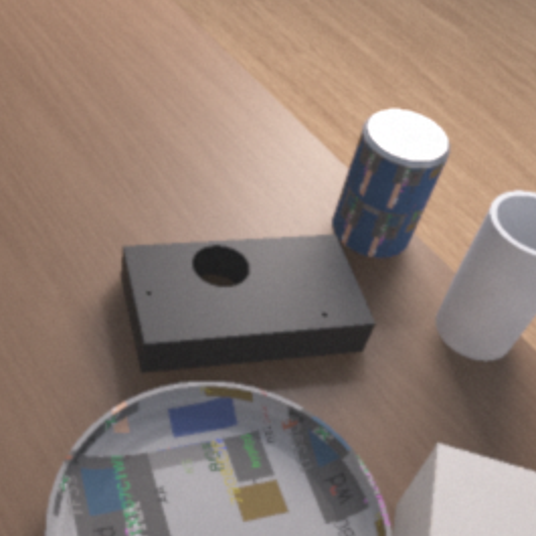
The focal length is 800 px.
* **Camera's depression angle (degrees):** 44
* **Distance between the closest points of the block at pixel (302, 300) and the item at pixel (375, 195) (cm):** 2.8
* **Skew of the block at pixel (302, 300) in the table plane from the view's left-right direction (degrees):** 16
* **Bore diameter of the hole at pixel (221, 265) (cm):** 4.7
